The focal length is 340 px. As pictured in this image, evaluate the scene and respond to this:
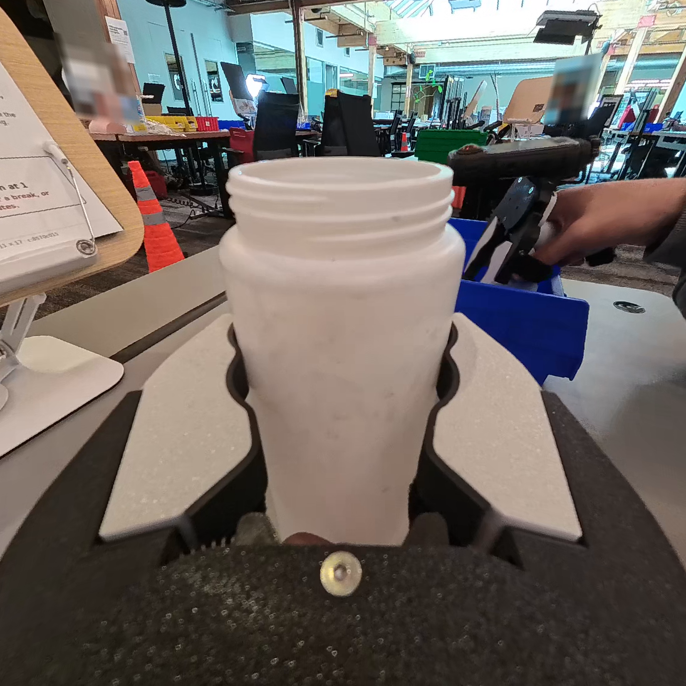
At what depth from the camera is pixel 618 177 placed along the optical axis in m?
4.684

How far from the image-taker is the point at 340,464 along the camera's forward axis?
4.36 inches

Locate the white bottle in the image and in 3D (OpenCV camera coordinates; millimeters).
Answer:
[341, 330], at (0, -3, 84)

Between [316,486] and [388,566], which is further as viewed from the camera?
[316,486]

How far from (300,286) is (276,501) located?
10.4 centimetres

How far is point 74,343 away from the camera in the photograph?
1.244ft

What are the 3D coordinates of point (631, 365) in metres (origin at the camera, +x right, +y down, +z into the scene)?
(0.299, 0.023, 0.346)

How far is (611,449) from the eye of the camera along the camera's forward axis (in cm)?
25.7

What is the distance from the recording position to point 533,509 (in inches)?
2.40

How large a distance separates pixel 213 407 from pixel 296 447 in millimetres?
37

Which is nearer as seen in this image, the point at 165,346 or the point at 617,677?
the point at 617,677

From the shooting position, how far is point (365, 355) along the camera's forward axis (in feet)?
0.291

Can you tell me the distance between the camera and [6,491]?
230mm

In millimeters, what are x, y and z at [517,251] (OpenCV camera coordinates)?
(170, -90, 325)

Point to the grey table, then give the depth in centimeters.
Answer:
[638,408], 29.4 centimeters

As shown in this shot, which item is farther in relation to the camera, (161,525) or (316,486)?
(316,486)

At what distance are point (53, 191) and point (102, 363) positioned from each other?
161 mm

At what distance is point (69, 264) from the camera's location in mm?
239

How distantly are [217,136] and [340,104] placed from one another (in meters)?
1.299
